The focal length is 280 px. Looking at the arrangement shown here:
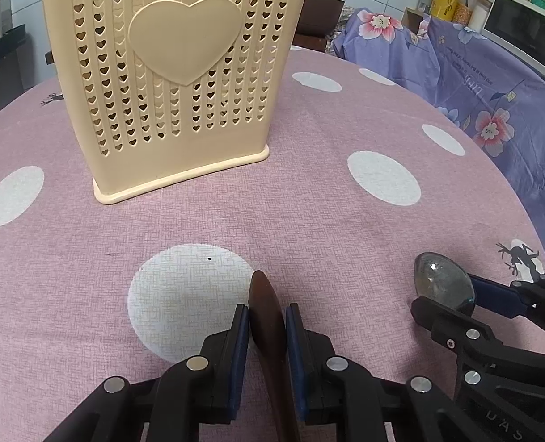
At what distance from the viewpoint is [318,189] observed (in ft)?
0.644

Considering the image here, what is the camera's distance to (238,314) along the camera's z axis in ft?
0.355

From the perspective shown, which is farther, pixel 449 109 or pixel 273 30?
pixel 449 109

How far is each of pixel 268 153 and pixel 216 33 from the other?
4.25 inches

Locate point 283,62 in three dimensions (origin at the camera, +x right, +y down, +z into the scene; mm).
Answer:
(7, -99, 150)

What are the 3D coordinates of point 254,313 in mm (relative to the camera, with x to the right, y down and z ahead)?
(-8, 42, 118)

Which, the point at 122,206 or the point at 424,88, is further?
the point at 424,88

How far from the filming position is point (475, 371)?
73 mm

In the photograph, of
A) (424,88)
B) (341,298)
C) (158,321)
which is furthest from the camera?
(424,88)

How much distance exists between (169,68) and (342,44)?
68.5 centimetres

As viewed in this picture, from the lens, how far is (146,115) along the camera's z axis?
134mm

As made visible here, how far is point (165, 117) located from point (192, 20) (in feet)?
0.192

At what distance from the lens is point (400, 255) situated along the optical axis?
0.169 m

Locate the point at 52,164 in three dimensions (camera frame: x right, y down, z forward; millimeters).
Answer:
(-188, -54, 177)

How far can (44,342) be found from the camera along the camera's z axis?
95mm

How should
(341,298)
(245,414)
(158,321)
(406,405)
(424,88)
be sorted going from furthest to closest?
(424,88) → (341,298) → (158,321) → (245,414) → (406,405)

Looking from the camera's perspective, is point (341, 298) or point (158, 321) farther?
point (341, 298)

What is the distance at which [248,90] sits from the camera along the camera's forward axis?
158 millimetres

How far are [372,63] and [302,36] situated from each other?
199 millimetres

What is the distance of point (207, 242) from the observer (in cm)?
15.3

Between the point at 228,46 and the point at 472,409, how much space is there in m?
0.195

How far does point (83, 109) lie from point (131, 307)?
105 millimetres

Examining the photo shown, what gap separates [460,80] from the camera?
2.202ft
